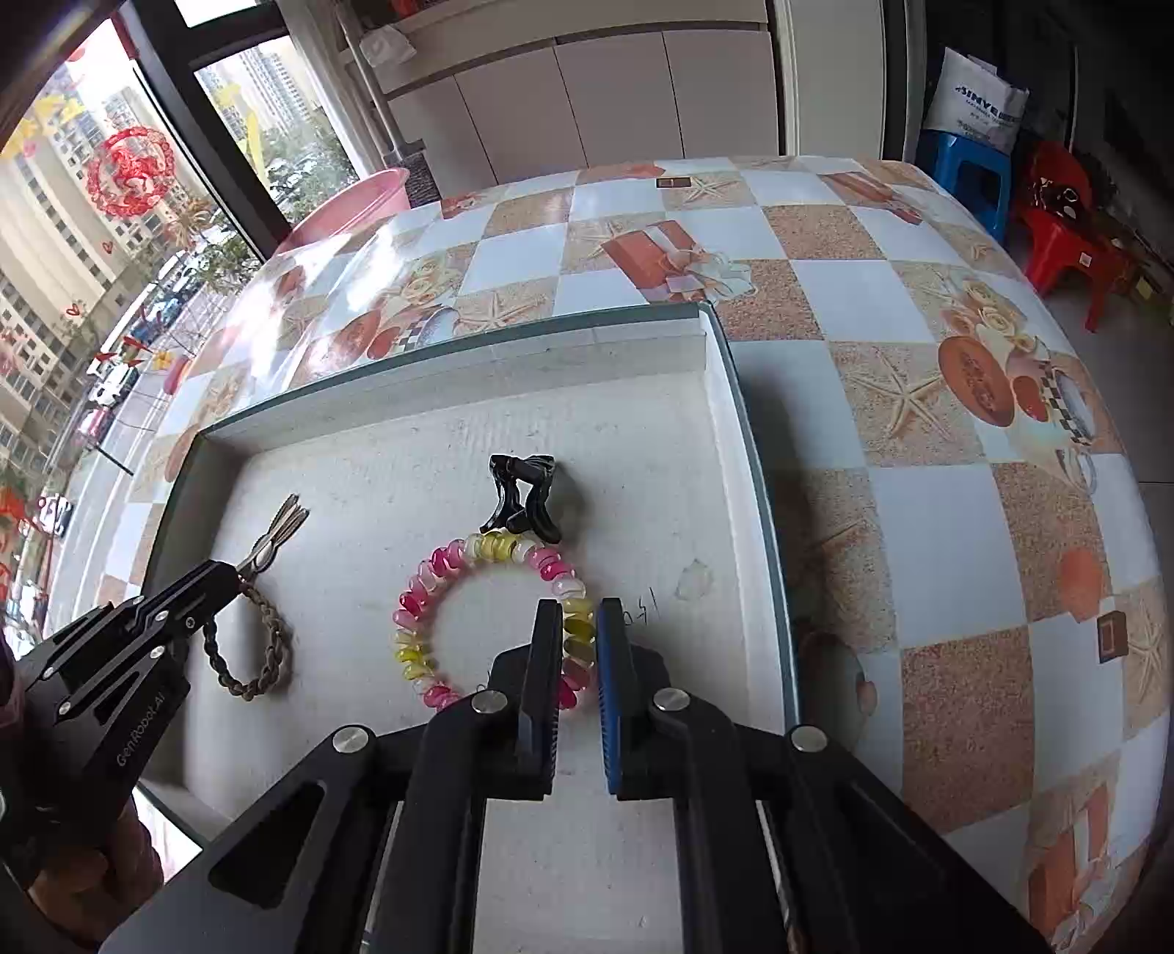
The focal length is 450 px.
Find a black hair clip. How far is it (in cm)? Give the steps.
Location: (515, 518)
Opposite edges: (521, 532), (530, 456)
Size in the image = sqrt((530 - 521)^2 + (532 - 456)^2) = 77 px
Actual size: about 2.6 cm
Distance from the camera = focal length * actual size / size in the image = 450 * 2.6 / 77 = 15.2 cm
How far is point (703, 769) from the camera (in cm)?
5.8
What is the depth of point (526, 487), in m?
0.157
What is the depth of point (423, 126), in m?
0.931
